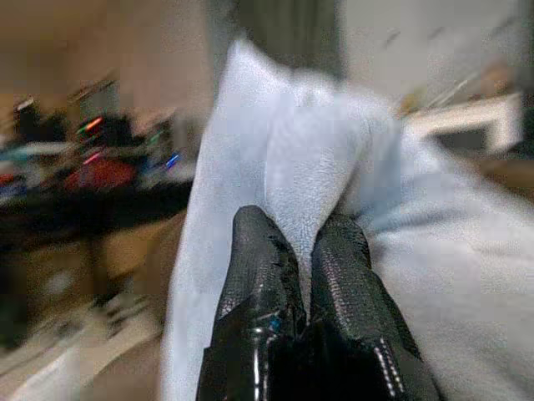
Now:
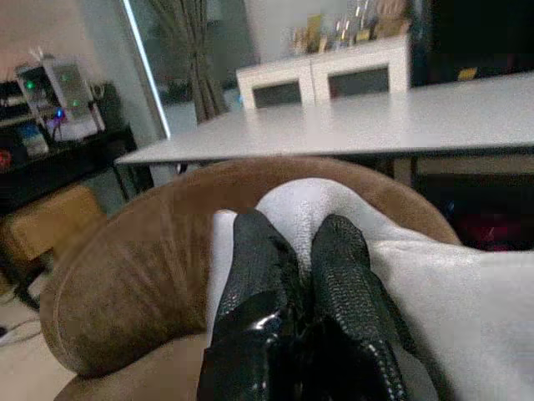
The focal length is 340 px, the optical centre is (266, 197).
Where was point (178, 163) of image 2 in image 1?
hidden
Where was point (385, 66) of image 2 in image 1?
[484, 128]
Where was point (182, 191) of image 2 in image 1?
hidden
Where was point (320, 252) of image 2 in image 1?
on the gripper
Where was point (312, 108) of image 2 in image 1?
hidden
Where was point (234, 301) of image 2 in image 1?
on the gripper
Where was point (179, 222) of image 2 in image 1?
hidden
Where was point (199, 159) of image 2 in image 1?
hidden
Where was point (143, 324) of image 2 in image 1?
hidden
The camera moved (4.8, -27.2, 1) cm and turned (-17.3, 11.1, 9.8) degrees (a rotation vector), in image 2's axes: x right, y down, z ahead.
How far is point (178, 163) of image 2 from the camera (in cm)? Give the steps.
Same point in image 1: hidden, so can't triangulate
Depth ≈ 97.5 cm
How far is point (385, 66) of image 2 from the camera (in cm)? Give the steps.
Same point in image 1: (484, 128)
Lens distortion: small
Corrected for the turn = (484, 128) rotated by (17.3, -11.1, -9.8) degrees = (397, -9)
Parallax in y = -9 − 66 = -75 px
Pixels from centre = -9 − 197 = -206 px
Depth = (focal length × move down − pixels from centre × move ahead) / parallax = (340 × (-27.2) − (-206) × 1) / (-75) = (-9248 − (-206)) / (-75) = -9042 / (-75) = 120.6 cm
